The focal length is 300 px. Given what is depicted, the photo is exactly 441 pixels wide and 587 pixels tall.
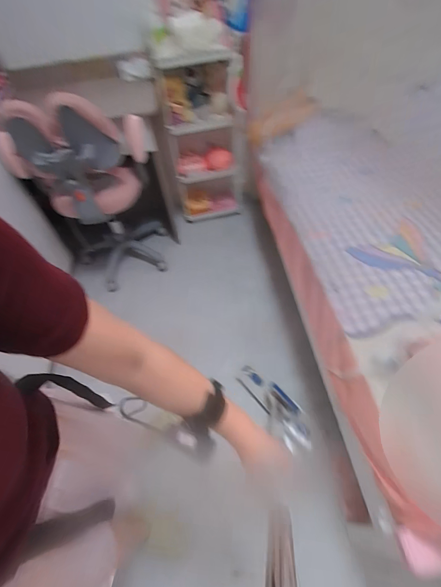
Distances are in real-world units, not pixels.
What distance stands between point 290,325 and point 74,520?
3.776 feet

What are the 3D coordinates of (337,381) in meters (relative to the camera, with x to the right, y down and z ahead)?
(0.347, 0.262, 0.898)

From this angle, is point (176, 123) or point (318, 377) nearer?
point (318, 377)

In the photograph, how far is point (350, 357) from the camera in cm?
82.2

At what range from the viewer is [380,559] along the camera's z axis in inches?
34.70

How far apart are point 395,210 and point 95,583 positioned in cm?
143.9

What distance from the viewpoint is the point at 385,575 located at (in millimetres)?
858

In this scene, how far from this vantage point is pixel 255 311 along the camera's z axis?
165.0 centimetres

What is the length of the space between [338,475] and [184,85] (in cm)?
178.3

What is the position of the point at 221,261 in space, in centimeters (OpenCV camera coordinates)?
(0.7, -19.2, 180.9)

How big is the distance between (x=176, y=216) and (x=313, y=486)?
161.8 centimetres

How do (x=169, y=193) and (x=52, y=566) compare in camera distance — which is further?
(x=169, y=193)

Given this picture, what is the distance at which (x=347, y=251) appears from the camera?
1.058m

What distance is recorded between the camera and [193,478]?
1.087 metres

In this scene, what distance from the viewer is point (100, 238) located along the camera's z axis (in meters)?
1.804

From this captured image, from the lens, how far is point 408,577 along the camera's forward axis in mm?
836

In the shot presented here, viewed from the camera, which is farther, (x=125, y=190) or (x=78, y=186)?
(x=125, y=190)

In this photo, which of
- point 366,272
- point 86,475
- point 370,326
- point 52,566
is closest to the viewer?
point 52,566

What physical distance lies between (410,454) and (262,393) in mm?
673

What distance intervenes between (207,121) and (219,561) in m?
1.862

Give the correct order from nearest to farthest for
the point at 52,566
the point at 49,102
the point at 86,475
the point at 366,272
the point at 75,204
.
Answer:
the point at 52,566 < the point at 86,475 < the point at 366,272 < the point at 49,102 < the point at 75,204

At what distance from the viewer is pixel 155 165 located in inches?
61.00

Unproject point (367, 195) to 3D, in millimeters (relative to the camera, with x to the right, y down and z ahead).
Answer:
(619, -413, 1274)
